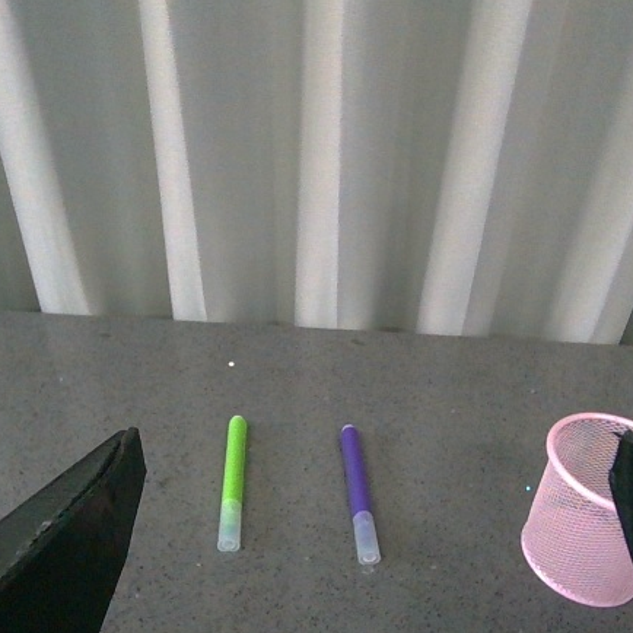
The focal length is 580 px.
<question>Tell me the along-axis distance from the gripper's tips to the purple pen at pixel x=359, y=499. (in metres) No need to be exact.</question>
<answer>0.24 metres</answer>
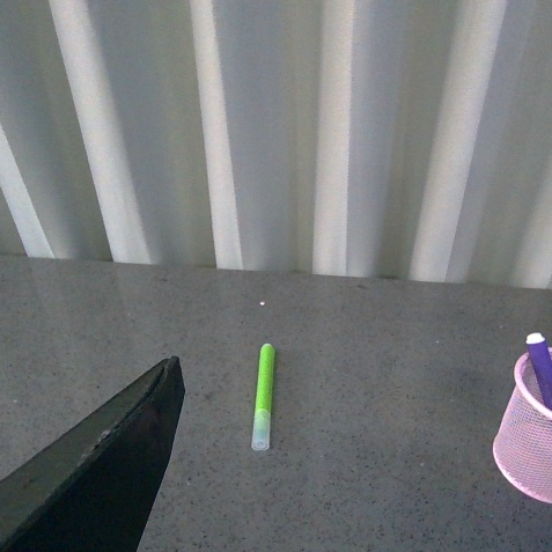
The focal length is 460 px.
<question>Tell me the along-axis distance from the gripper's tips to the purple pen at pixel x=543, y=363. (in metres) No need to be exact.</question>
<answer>0.21 metres</answer>
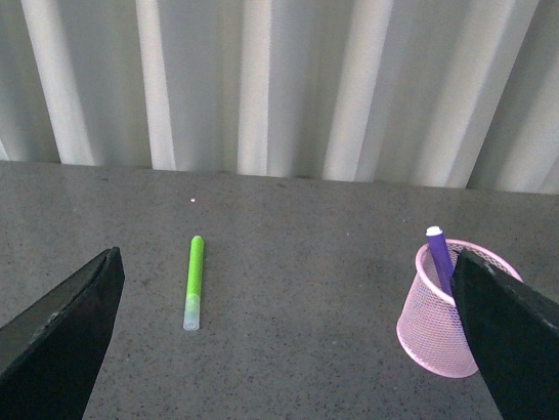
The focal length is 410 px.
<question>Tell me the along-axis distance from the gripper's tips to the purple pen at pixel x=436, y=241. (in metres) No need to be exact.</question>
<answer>0.22 metres</answer>
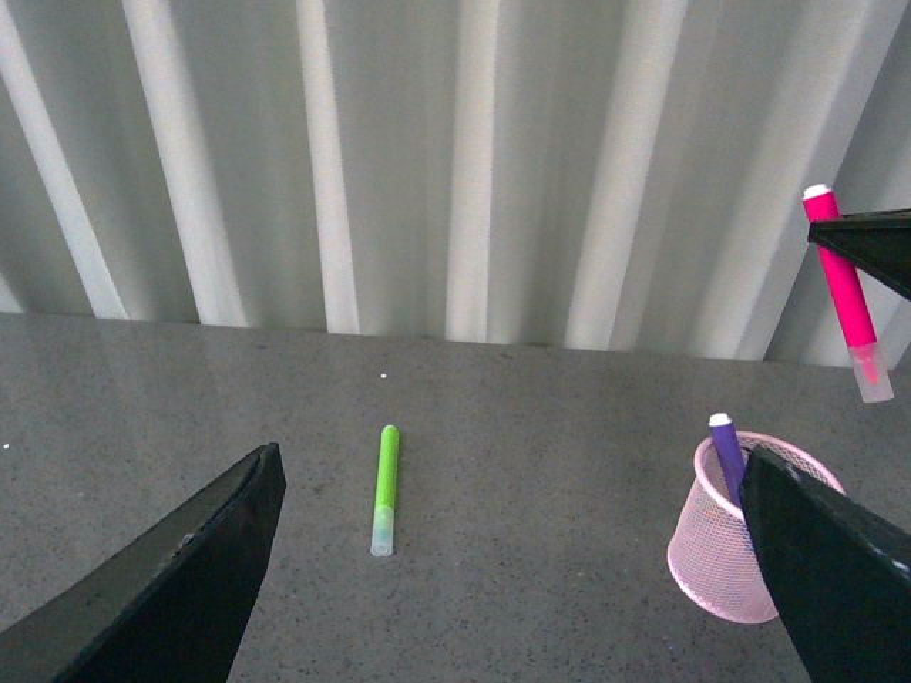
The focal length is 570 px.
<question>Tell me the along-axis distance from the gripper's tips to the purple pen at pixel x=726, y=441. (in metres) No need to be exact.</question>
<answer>0.22 metres</answer>
